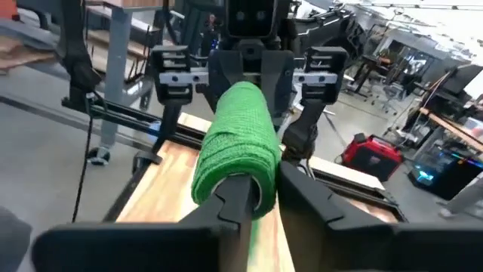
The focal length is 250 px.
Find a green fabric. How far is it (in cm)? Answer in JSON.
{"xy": [240, 150], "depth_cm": 9.4}
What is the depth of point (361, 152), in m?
2.500
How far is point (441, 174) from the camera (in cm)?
283.5
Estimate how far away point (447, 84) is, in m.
3.286
